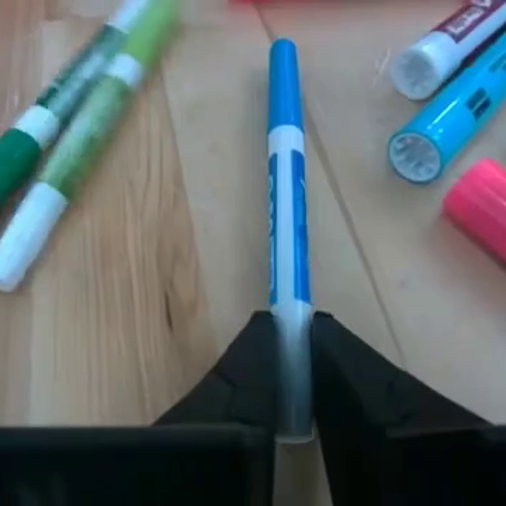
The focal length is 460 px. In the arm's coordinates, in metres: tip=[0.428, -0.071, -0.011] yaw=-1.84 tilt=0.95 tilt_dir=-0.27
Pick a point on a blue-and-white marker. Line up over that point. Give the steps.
Blue-and-white marker: at (288, 271)
Going straight down, the gripper lands at: (295, 336)
Error right in the image ≈ -0.001 m
Error up in the image ≈ 0.009 m
Image right, in the arm's axes = (cos(yaw), sin(yaw)) = (cos(-1.84), sin(-1.84)) = (-0.266, -0.964)
Image up, in the arm's axes = (-sin(yaw), cos(yaw)) = (0.964, -0.266)
Move = error right * image right + error up * image up = -0.001 * (-0.266, -0.964) + 0.009 * (0.964, -0.266) = (0.009, -0.001) m
New position = tip + move = (0.428, -0.071) + (0.009, -0.001) = (0.437, -0.072) m
Length of the move = sqrt(0.009^2 + (-0.001)^2) = 0.009 m
Lined up to begin with (within 0.02 m)? 0.009 < 0.02, so yes
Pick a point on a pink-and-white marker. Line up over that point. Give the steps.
Pink-and-white marker: at (429, 61)
Going straight down, the gripper lands at: (295, 336)
Error right in the image ≈ 0.045 m
Error up in the image ≈ 0.082 m
Image right, in the arm's axes = (cos(yaw), sin(yaw)) = (cos(-1.84), sin(-1.84)) = (-0.266, -0.964)
Image up, in the arm's axes = (-sin(yaw), cos(yaw)) = (0.964, -0.266)
Move = error right * image right + error up * image up = 0.045 * (-0.266, -0.964) + 0.082 * (0.964, -0.266) = (0.067, -0.065) m
New position = tip + move = (0.428, -0.071) + (0.067, -0.065) = (0.495, -0.136) m
Length of the move = sqrt(0.067^2 + (-0.065)^2) = 0.093 m
Lined up to begin with (within 0.02 m)? 0.093 >= 0.02, so no
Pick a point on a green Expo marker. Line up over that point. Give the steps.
Green Expo marker: at (70, 162)
Going straight down, the gripper lands at: (295, 336)
Error right in the image ≈ -0.059 m
Error up in the image ≈ 0.046 m
Image right, in the arm's axes = (cos(yaw), sin(yaw)) = (cos(-1.84), sin(-1.84)) = (-0.266, -0.964)
Image up, in the arm's axes = (-sin(yaw), cos(yaw)) = (0.964, -0.266)
Move = error right * image right + error up * image up = -0.059 * (-0.266, -0.964) + 0.046 * (0.964, -0.266) = (0.060, 0.045) m
New position = tip + move = (0.428, -0.071) + (0.060, 0.045) = (0.488, -0.026) m
Length of the move = sqrt(0.060^2 + 0.045^2) = 0.075 m
Lined up to begin with (within 0.02 m)? 0.075 >= 0.02, so no
